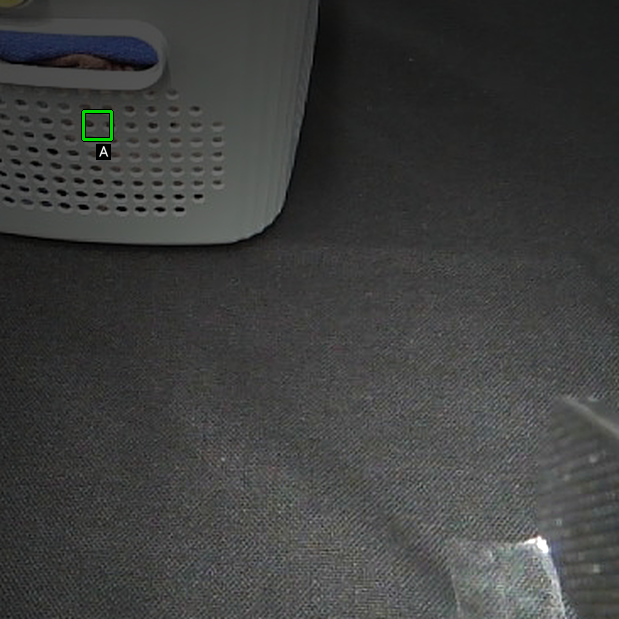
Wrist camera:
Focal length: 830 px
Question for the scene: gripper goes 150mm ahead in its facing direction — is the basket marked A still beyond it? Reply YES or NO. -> YES
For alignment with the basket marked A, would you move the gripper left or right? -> left
